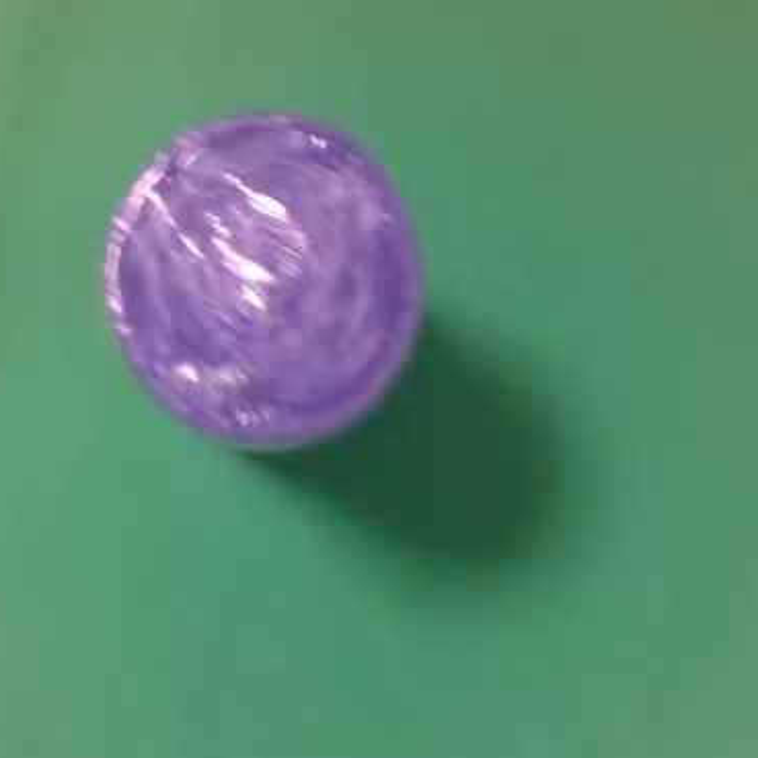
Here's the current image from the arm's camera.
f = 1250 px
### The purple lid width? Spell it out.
six centimetres

